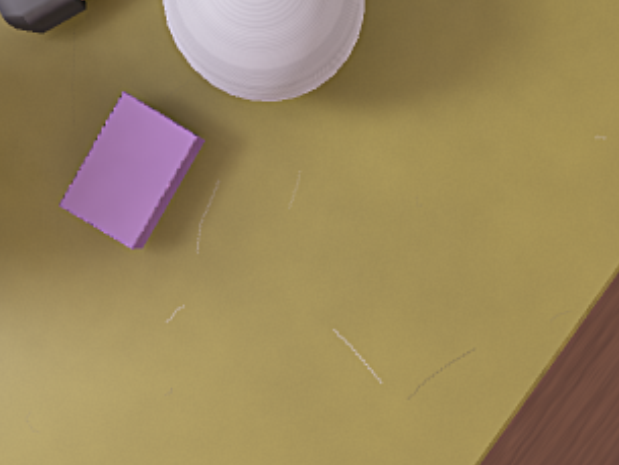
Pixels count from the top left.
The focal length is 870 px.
Query: Is point (544, 360) nearer to the camera than point (567, 439), or the other way round?
Result: It looks like point (544, 360) is nearer.
Query: What's the distance from my viewpoint to the block located at (130, 171) (meters)?
Result: Approximately 0.271 m.
Query: Roughly how far is point (157, 429) from the block located at (130, 171) in the actual scene (meters)?
Result: 0.085 m or so.
